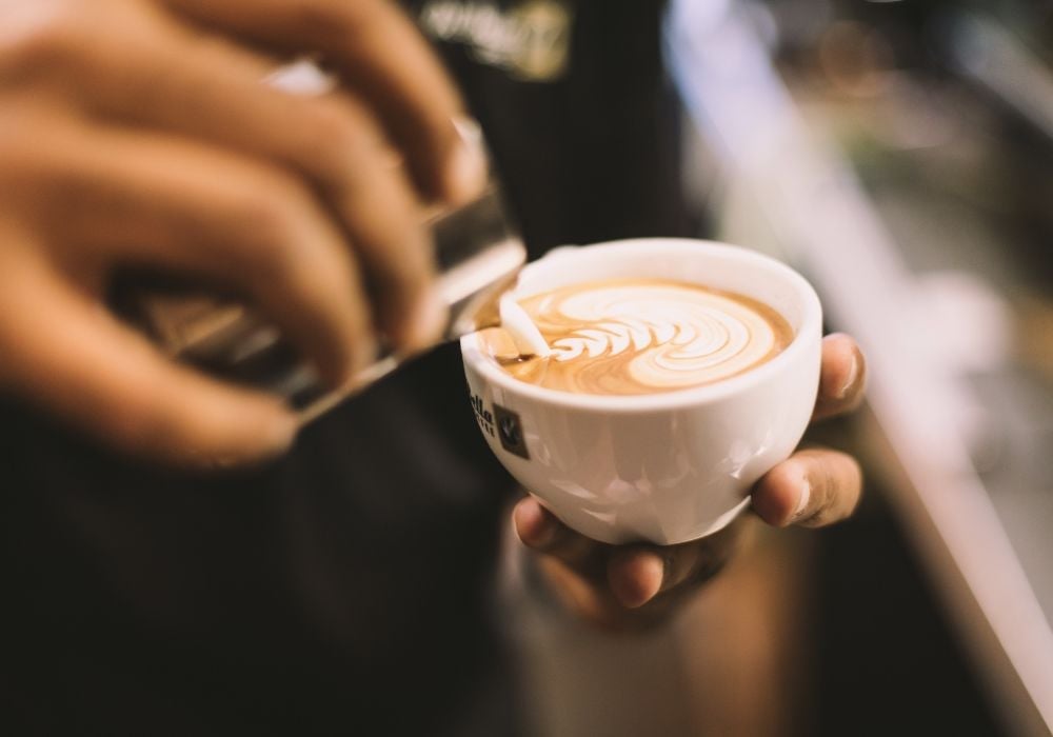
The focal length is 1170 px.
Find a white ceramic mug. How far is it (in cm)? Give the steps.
Location: (663, 431)
Edge pixels: (515, 475), (821, 323)
Size in pixels = √((821 - 515)² + (475 - 323)²) = 342 px
Actual size ≈ 9.3 cm
Distance from the camera = focal length × actual size / size in pixels = 1170 × 9.3 / 342 = 31.8 cm
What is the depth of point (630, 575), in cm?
33.6
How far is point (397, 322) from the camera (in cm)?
26.2
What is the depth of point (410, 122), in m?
0.26
